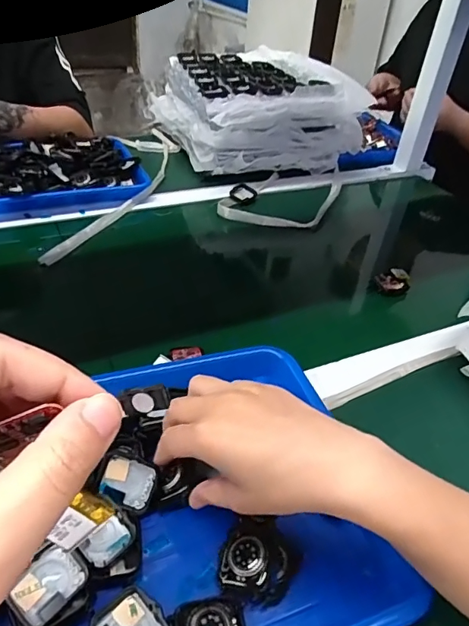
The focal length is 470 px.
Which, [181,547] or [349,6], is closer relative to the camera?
[181,547]

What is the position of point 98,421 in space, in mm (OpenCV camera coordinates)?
(-40, 32, 138)

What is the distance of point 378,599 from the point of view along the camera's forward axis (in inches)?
11.90

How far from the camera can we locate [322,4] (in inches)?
59.70

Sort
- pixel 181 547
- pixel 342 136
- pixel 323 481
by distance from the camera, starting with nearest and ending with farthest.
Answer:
1. pixel 323 481
2. pixel 181 547
3. pixel 342 136

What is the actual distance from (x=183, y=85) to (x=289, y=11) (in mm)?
1041

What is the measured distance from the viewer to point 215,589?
303 millimetres

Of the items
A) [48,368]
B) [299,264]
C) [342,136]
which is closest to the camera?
[48,368]

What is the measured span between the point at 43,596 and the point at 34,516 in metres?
0.212

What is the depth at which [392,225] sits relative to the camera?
3.335 feet

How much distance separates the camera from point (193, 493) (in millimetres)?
327

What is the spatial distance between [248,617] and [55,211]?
0.615 metres

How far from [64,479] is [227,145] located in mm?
743

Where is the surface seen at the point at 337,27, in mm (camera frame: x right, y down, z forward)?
(341, -946, 1562)

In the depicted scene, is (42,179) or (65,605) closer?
(65,605)

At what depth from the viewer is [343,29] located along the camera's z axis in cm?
156.4

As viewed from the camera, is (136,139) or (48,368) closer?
(48,368)

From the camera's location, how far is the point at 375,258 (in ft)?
3.461

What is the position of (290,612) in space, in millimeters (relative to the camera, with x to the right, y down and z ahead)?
(36, 191, 300)

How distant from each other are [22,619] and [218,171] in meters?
0.697

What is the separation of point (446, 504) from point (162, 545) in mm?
184

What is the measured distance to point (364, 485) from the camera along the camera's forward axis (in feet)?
0.852

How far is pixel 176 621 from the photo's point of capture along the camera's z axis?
0.283 metres
